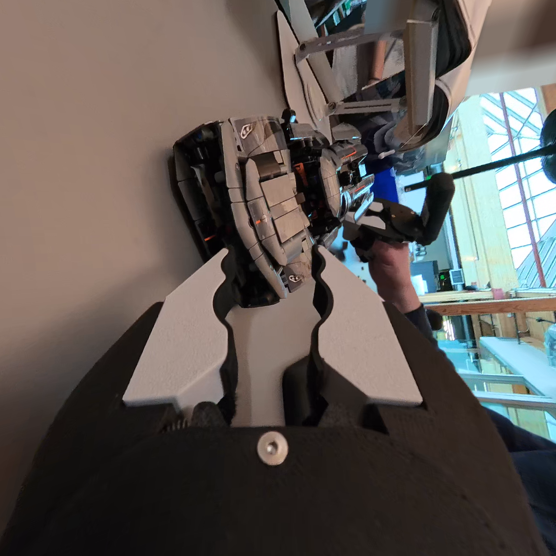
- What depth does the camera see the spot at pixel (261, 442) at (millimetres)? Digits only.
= 51
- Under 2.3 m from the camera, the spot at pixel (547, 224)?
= no
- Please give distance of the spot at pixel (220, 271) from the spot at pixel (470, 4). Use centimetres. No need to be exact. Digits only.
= 39
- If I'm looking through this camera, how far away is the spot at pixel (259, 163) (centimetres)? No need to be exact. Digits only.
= 15
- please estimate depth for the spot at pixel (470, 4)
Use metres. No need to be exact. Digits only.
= 0.26
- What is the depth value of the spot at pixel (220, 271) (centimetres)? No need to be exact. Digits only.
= 11
